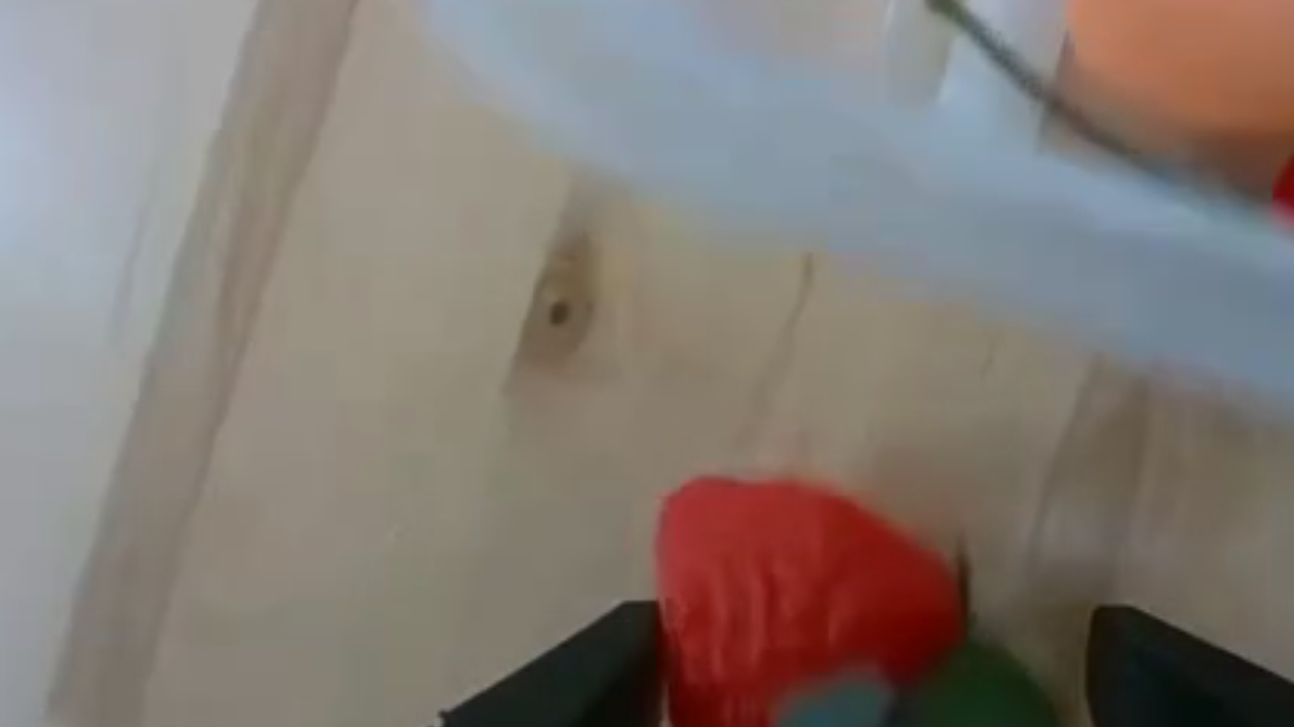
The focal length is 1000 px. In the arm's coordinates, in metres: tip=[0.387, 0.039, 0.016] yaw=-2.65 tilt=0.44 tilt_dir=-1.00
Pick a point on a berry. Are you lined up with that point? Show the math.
Berry: pixel (799, 623)
Going straight down, the gripper lands at: (880, 644)
Gap right in the image ≈ -0.008 m
Gap up in the image ≈ 0.003 m
Image right, in the arm's axes = (cos(yaw), sin(yaw)) = (cos(-2.65), sin(-2.65)) = (-0.882, -0.472)
Image up, in the arm's axes = (-sin(yaw), cos(yaw)) = (0.472, -0.882)
Move = gap right * image right + gap up * image up = -0.008 * (-0.882, -0.472) + 0.003 * (0.472, -0.882) = (0.008, 0.001) m
Target = tip + move = (0.387, 0.039) + (0.008, 0.001) = (0.395, 0.040) m
Length of the move = sqrt(0.008^2 + 0.001^2) = 0.008 m
Lined up (within 0.02 m)? 0.008 < 0.02, so yes
